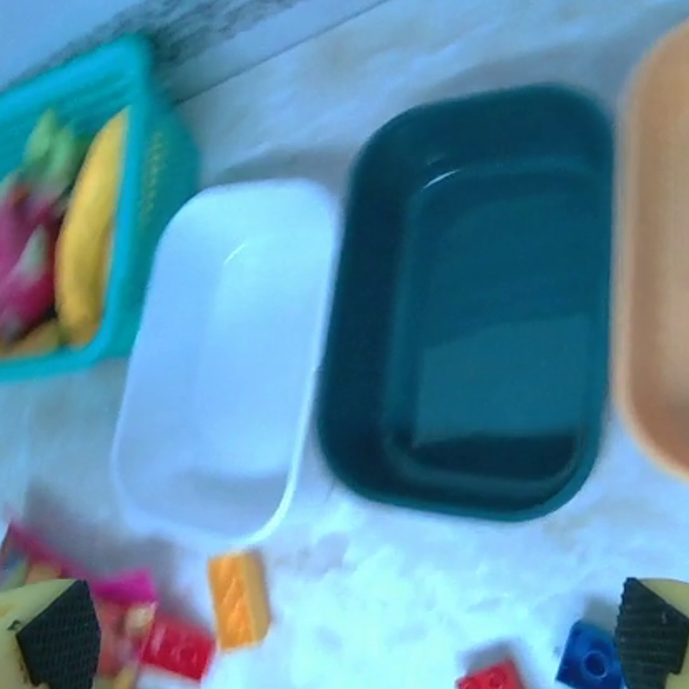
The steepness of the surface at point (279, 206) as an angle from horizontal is 74°.
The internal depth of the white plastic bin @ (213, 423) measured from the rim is 0.064 metres.
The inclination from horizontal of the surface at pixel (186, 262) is 84°.
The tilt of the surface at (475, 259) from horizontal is 1°.
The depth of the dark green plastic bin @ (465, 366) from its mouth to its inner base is 0.062 metres.
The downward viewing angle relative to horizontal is 56°.
